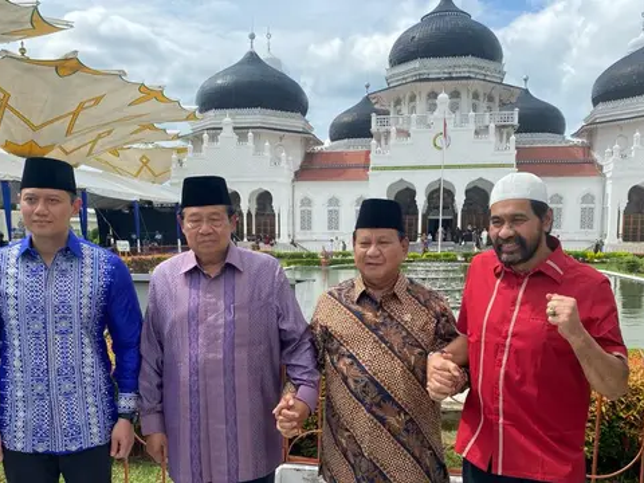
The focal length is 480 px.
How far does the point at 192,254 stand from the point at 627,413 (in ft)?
9.16

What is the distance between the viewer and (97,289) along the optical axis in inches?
76.1

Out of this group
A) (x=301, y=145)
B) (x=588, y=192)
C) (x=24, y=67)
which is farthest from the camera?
(x=301, y=145)

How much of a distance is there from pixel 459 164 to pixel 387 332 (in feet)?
83.5

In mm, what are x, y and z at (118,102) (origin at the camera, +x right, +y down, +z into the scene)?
(-4926, -3363, 11396)

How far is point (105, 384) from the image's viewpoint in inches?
77.3

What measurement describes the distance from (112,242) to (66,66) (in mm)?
14630

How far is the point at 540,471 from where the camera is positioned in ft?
5.64

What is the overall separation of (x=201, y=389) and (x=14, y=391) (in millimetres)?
767

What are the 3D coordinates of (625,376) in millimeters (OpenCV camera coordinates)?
(1019, 453, 1621)

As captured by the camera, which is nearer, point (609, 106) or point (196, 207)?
point (196, 207)

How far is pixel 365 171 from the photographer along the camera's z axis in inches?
1101

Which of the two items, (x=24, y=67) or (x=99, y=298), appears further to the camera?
(x=24, y=67)

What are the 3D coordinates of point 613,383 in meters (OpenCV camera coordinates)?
(0.97, 0.47, 1.60)

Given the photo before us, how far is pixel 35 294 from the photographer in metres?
1.88

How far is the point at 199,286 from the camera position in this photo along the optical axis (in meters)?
1.95

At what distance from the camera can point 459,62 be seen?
2799 cm

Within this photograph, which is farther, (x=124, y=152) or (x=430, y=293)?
(x=124, y=152)

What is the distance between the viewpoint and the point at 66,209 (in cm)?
199

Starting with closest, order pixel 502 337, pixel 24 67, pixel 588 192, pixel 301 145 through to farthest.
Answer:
1. pixel 502 337
2. pixel 24 67
3. pixel 588 192
4. pixel 301 145

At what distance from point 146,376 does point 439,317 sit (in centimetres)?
122

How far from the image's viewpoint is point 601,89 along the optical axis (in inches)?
1151

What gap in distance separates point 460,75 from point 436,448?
29.1m
